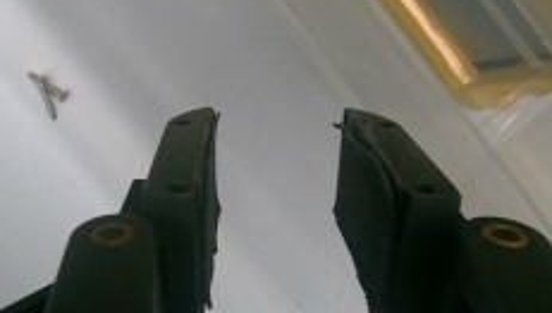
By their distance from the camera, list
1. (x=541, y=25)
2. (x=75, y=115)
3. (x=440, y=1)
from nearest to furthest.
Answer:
(x=541, y=25)
(x=440, y=1)
(x=75, y=115)

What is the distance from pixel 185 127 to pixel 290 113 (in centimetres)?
19.3

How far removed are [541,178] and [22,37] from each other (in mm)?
309

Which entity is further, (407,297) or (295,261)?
(295,261)

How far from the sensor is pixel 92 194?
28.3 cm

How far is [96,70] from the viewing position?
0.914 feet

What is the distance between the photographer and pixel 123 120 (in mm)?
283

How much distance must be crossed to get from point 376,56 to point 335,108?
0.038 meters

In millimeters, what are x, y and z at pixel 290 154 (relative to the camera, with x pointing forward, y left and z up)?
(299, -8, 2)

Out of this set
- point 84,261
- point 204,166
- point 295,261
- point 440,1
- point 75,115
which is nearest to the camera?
point 84,261

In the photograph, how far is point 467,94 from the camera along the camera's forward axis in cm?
28.1

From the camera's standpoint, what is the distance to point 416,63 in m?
0.305

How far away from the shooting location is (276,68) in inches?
11.55

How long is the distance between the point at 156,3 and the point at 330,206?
0.151 metres

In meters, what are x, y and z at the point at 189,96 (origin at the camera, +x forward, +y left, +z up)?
(0.288, 0.048, 0.034)

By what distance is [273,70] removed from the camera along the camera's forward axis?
0.962 feet

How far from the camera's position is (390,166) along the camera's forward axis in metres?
0.086

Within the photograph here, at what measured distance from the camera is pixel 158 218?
0.253ft

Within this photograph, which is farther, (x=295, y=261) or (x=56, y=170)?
(x=295, y=261)

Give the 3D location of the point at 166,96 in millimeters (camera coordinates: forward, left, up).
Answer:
(285, 61, 33)

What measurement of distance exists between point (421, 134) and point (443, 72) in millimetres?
39

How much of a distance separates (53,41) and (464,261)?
262mm

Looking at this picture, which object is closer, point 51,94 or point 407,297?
point 407,297
